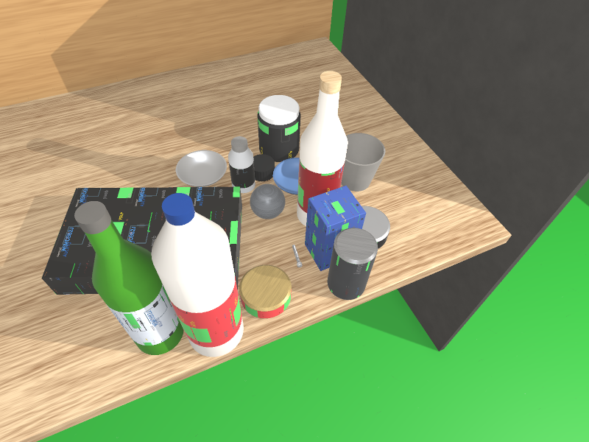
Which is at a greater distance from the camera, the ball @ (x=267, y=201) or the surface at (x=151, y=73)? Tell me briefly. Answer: The surface at (x=151, y=73).
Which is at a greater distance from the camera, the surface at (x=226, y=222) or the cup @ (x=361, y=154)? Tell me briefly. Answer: The cup @ (x=361, y=154).
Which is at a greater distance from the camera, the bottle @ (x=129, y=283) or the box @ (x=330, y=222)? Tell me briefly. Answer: The box.
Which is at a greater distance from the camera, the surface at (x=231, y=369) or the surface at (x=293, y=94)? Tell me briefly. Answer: The surface at (x=231, y=369).
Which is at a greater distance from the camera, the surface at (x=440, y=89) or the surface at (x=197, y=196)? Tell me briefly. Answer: The surface at (x=440, y=89).
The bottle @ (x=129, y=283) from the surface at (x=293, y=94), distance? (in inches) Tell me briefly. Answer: Roughly 27.9 inches.
